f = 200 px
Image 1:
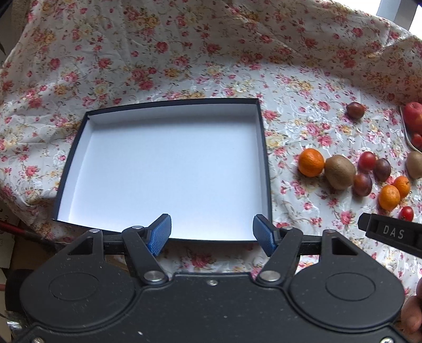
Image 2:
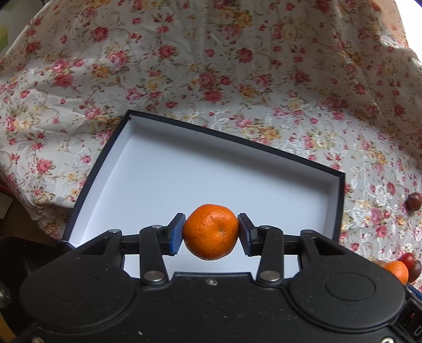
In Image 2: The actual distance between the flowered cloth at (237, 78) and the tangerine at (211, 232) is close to 0.253 metres.
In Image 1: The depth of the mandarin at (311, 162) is 0.243 metres.
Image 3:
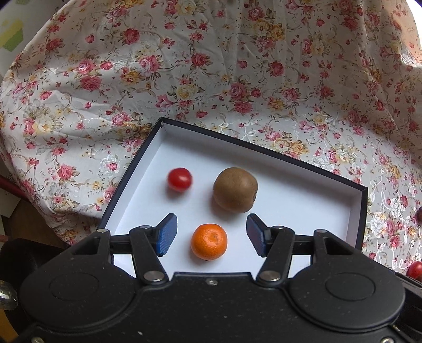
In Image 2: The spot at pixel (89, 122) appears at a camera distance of 0.239 metres.
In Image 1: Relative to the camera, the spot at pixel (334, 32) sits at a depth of 0.279 metres.
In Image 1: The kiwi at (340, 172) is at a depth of 0.223 metres.
